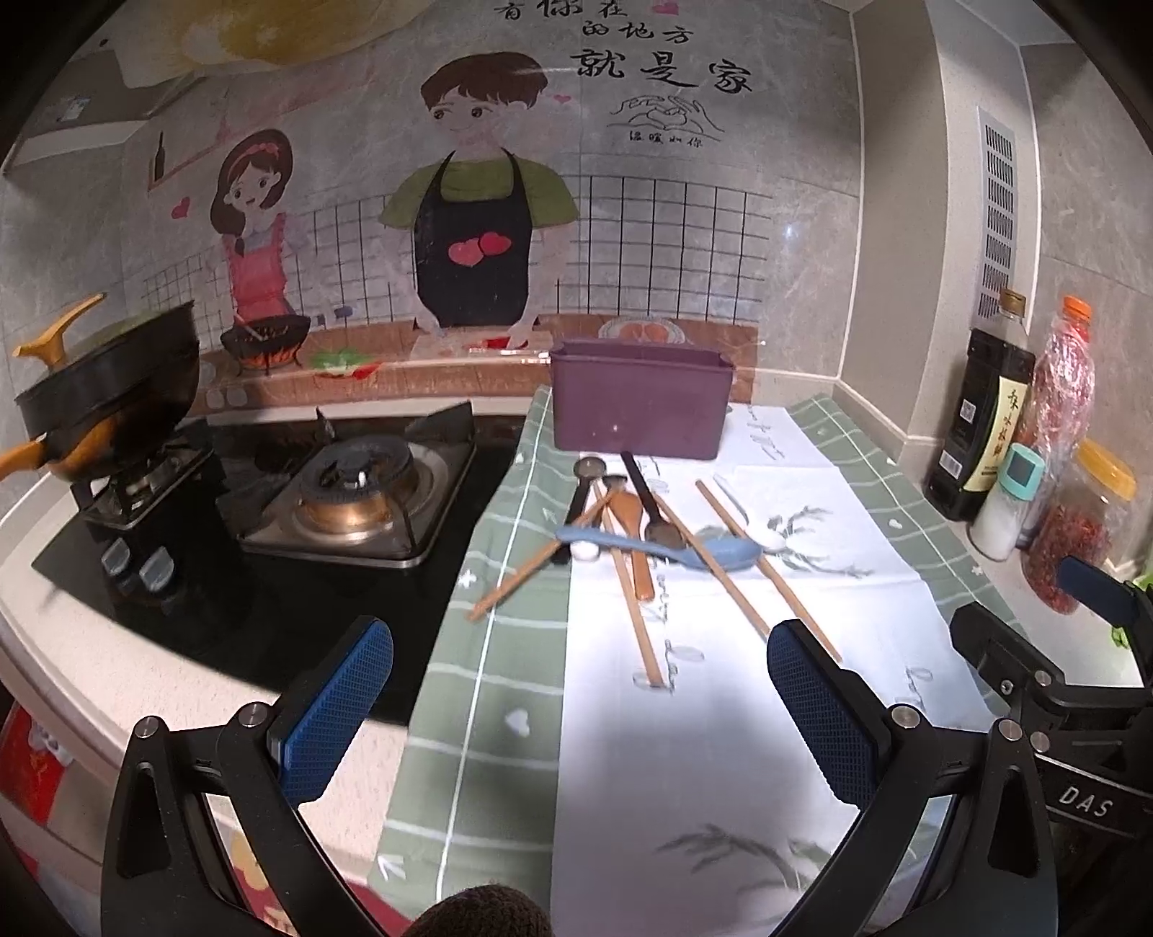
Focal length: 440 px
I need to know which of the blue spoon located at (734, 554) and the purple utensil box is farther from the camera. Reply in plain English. The farther one is the purple utensil box.
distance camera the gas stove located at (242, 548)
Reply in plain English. 31.9 cm from the camera.
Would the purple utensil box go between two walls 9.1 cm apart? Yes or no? No.
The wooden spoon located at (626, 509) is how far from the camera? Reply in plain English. Approximately 38.5 cm.
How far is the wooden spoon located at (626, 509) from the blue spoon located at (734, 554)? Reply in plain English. About 10.5 cm, straight-line.
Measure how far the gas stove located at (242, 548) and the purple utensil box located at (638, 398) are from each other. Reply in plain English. approx 41.6 cm
